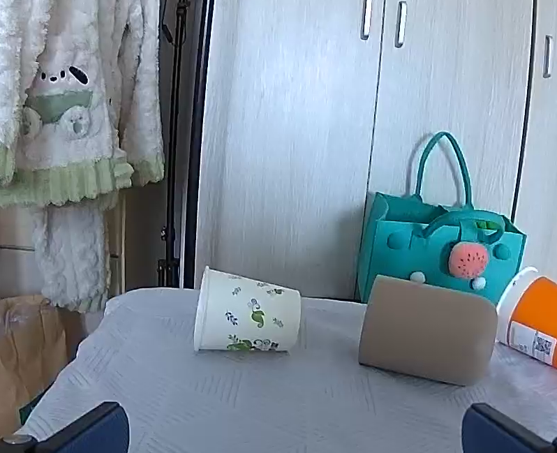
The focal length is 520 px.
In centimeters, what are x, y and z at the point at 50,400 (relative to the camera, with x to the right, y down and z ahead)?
(-15.1, 11.1, 30.5)

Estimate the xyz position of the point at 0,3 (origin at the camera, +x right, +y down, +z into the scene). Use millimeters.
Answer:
(-327, -273, 514)

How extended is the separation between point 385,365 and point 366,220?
0.670 metres

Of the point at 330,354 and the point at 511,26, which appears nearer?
the point at 330,354

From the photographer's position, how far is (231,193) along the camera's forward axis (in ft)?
3.343

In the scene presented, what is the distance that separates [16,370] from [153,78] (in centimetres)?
60.2

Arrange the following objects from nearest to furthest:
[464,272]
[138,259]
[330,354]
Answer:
[330,354], [464,272], [138,259]

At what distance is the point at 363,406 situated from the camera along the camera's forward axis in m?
0.346

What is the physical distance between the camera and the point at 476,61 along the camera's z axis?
3.274 feet

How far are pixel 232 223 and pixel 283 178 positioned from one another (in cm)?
13.4

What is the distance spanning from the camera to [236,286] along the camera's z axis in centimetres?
40.4

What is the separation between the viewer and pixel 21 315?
3.084 ft

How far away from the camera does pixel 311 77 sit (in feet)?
3.230

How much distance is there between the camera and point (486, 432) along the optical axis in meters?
0.114

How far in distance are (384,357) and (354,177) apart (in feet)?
2.226

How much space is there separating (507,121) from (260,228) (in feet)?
1.887

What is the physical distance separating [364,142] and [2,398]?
0.856 metres

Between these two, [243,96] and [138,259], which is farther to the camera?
[138,259]

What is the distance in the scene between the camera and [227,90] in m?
0.977

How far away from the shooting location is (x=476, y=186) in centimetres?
105.4

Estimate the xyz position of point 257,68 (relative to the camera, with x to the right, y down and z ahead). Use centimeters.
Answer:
(-4.1, -30.5, 97.3)

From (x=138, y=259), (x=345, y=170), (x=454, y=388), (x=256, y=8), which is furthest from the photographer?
(x=138, y=259)
